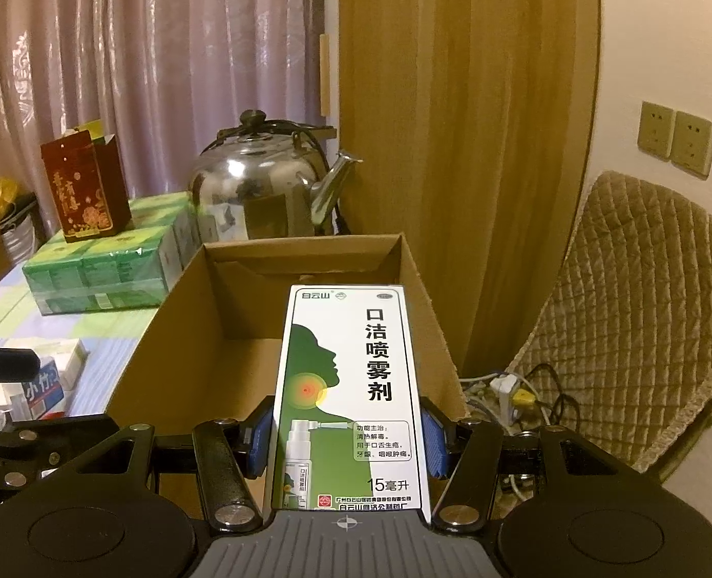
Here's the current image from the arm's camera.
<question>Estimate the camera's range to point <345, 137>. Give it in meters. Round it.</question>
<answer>Depth: 0.61m.</answer>
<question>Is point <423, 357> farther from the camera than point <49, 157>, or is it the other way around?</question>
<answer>I think point <49, 157>.</answer>
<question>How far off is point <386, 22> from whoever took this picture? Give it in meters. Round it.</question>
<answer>Somewhere near 0.51m.</answer>
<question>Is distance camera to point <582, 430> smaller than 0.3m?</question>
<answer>No</answer>
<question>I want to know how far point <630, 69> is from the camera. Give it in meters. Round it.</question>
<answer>Roughly 0.46m from the viewpoint.</answer>
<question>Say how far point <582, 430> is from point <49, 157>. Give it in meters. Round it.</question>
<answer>It comes to 0.96m.</answer>
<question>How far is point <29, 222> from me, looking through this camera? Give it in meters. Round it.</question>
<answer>Around 1.19m.</answer>
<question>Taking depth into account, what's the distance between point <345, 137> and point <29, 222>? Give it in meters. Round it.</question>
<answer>Just about 1.49m.</answer>
